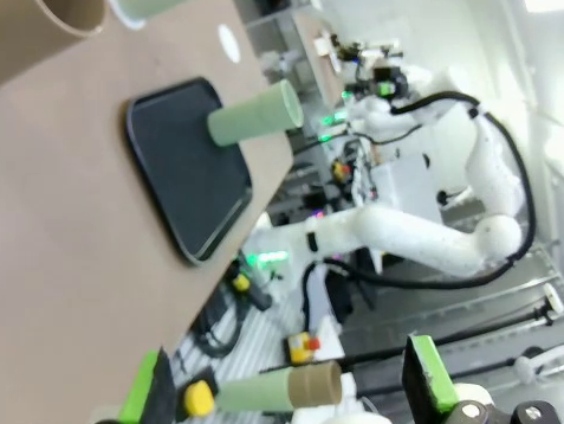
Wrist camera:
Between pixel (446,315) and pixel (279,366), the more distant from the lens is pixel (446,315).
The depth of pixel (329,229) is 1.1 metres.
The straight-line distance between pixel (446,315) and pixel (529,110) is 2.4 metres.
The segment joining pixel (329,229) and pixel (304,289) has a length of 0.3 metres.
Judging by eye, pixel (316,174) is 2.9 metres from the camera.
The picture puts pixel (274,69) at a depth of 2.5 metres.
